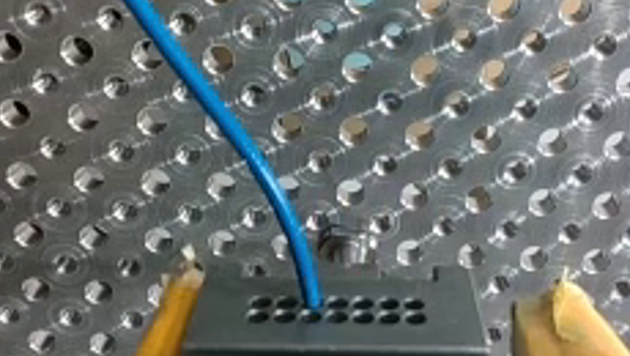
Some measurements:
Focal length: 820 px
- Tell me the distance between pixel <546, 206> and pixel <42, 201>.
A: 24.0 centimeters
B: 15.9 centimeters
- B
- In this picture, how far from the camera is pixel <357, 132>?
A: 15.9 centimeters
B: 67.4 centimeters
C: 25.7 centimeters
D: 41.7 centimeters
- C
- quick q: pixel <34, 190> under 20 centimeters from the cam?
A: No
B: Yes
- A
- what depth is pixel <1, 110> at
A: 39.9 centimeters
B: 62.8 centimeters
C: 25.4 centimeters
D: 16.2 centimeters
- C
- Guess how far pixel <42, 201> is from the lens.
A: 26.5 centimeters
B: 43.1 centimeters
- A
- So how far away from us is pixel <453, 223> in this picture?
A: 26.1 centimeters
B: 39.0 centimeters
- A
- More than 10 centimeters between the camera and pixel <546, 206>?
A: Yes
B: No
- A
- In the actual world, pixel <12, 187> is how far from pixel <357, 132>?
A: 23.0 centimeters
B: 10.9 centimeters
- B
